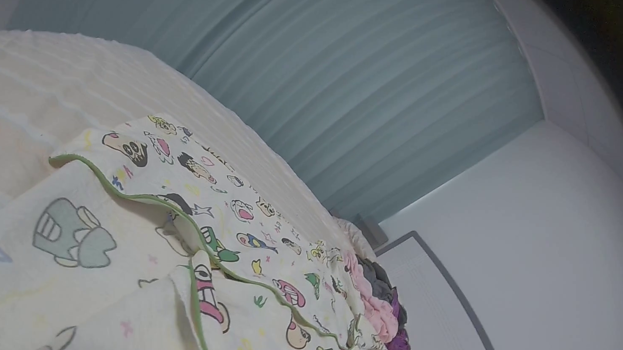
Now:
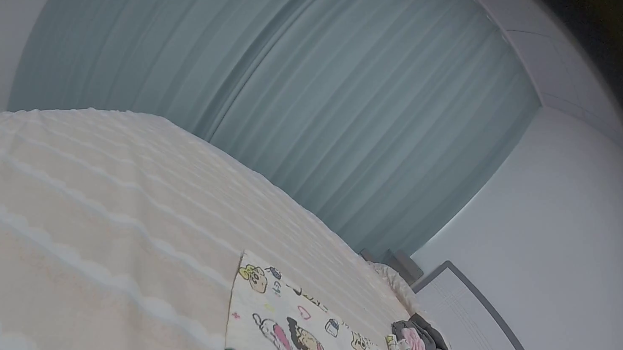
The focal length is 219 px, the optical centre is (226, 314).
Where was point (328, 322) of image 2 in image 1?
[232, 177]
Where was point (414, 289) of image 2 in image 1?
[376, 252]
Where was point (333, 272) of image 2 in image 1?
[271, 180]
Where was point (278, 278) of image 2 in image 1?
[188, 135]
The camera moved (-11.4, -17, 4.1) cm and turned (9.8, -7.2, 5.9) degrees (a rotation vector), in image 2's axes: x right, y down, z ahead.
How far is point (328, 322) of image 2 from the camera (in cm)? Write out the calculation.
Same point in image 1: (232, 177)
Lens distortion: too large to triangulate
Estimated depth ~ 29.5 cm
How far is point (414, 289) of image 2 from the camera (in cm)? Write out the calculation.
Same point in image 1: (376, 252)
Lens distortion: too large to triangulate
Estimated depth ~ 128.4 cm
